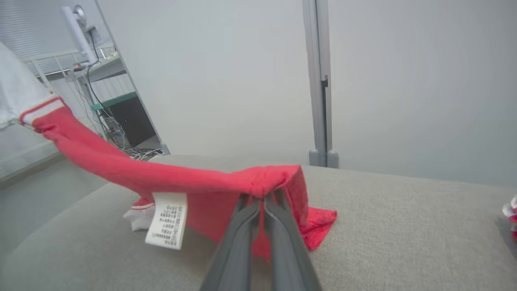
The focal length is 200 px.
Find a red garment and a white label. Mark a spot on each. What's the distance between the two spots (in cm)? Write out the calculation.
Red garment: at (189, 179), depth ≈ 10.7 cm
White label: at (166, 231), depth ≈ 11.3 cm
Gap in the image plane ≈ 3.4 cm
Depth gap = 11.3 − 10.7 = 0.6 cm
Distance = √(gap in the image plane² + depth gap²) = √(3.4² + 0.6²) = 3.5 cm
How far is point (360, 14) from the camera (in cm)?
50.5
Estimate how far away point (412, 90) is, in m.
0.525
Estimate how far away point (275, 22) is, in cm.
61.8
